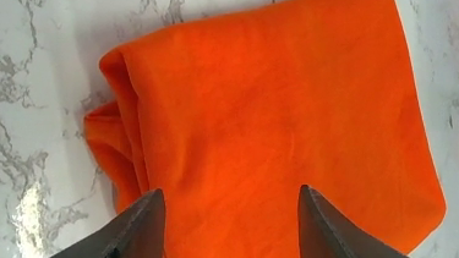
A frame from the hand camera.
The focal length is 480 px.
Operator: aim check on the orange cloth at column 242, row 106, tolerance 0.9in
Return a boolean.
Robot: false
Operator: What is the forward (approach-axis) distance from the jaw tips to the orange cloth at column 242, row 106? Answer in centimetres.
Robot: 9.1cm
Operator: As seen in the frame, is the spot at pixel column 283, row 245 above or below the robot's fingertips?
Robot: below
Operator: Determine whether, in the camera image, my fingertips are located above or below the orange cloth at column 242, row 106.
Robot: below
